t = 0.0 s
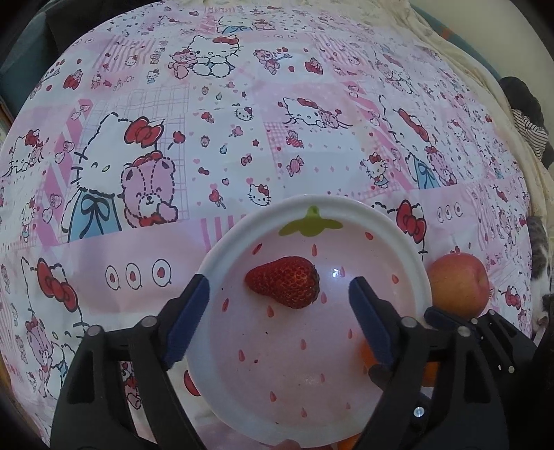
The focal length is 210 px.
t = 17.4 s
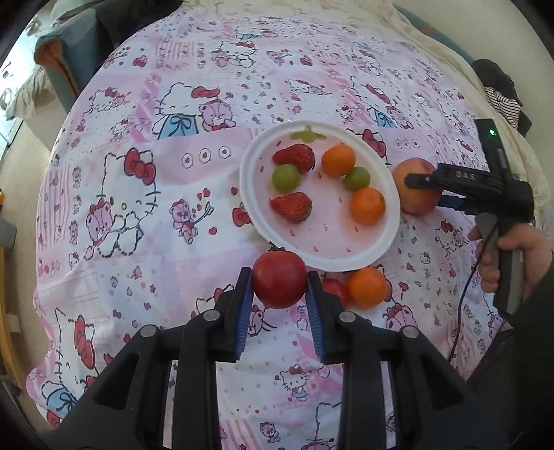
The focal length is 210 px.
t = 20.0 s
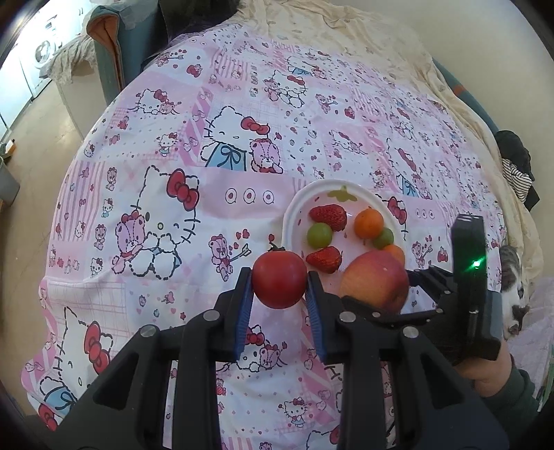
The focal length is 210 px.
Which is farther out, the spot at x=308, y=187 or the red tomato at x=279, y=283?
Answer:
The spot at x=308, y=187
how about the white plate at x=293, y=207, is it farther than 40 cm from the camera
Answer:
No
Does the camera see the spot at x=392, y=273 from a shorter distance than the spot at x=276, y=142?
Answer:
Yes
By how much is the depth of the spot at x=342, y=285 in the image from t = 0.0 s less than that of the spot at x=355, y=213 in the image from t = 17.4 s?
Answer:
7.1 cm
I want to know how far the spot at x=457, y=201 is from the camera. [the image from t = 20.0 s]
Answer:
39.3 cm
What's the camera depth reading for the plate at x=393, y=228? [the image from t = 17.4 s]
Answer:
22.8 cm
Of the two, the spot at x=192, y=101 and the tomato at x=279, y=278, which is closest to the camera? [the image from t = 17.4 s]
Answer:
The tomato at x=279, y=278
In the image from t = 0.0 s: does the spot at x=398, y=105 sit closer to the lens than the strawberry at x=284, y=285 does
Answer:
No
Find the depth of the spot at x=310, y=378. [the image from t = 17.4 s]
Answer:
15.5 cm
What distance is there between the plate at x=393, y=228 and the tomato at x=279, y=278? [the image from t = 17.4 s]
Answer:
18.5 cm
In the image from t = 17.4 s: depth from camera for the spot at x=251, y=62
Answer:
31.5 cm
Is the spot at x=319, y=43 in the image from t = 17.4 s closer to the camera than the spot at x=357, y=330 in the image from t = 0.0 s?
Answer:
No
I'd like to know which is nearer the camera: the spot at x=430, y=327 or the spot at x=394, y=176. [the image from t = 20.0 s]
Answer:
The spot at x=430, y=327
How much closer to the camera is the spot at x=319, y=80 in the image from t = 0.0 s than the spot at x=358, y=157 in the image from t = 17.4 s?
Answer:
4.9 cm
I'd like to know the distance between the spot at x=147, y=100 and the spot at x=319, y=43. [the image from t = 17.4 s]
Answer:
42.4 cm
